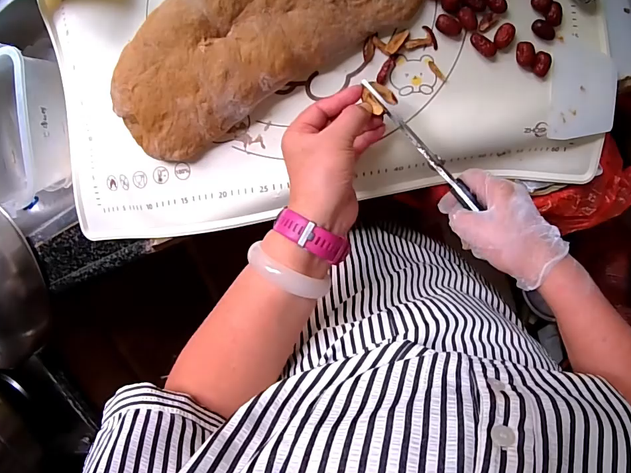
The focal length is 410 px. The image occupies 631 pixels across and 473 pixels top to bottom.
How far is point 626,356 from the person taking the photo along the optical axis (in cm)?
25.1

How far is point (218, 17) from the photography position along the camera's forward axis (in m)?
0.348

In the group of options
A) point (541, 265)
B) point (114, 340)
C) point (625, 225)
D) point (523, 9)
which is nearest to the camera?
point (541, 265)

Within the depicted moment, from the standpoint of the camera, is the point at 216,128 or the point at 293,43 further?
the point at 216,128

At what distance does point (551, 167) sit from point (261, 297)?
0.364 meters

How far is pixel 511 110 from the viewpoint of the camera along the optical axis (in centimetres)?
38.5

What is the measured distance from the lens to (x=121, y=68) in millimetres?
378

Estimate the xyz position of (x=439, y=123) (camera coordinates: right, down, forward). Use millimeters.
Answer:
(129, -120, 404)

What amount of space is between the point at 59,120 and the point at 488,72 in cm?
63.7

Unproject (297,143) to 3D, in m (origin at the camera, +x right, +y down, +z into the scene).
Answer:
(-0.016, -0.079, 0.339)

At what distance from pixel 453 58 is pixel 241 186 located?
265mm

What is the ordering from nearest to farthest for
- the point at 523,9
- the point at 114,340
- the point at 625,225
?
the point at 523,9
the point at 625,225
the point at 114,340

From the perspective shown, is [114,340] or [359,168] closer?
[359,168]

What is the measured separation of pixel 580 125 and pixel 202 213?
0.444 metres

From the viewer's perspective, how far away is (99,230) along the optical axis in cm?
50.0

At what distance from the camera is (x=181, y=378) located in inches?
12.34

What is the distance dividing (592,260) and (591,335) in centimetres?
67.8

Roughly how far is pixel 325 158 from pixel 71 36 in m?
0.386

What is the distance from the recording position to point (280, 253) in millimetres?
322

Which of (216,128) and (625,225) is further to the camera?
(625,225)

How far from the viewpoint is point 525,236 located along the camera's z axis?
304 mm

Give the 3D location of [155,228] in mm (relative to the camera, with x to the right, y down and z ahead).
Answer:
(-198, -11, 475)

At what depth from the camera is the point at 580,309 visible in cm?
27.8
